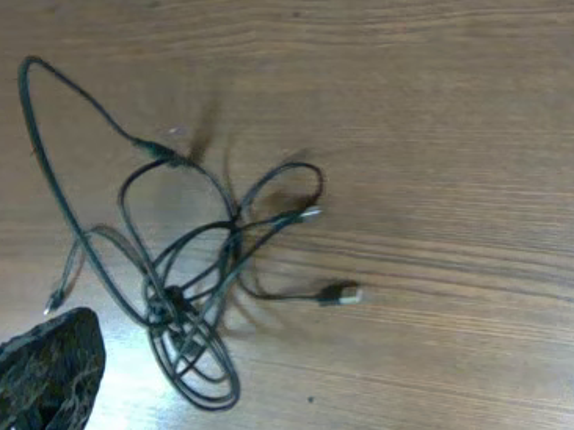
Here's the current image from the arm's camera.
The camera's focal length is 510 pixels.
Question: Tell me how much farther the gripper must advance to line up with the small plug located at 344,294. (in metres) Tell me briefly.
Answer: It's 0.219 m.

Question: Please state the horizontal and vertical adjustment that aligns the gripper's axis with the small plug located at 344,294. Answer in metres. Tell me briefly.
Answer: You'd move 0.007 m left and 0.173 m down.

